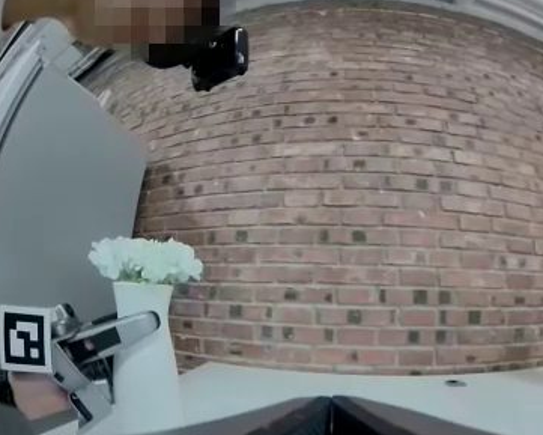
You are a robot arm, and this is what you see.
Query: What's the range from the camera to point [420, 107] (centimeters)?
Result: Approx. 70.9 cm.
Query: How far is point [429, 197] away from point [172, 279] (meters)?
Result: Approx. 0.694 m.
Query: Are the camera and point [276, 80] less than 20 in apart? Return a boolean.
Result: False
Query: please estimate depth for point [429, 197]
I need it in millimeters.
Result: Approx. 597 mm.
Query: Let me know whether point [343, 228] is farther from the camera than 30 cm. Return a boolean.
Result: True
